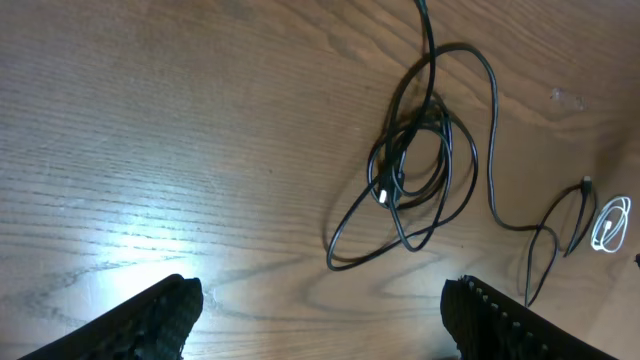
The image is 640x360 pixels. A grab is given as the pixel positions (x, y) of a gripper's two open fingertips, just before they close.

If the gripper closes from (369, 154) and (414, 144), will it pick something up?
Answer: Yes

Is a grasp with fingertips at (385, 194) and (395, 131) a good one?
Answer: No

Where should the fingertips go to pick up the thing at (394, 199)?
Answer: [[365, 170], [410, 163]]

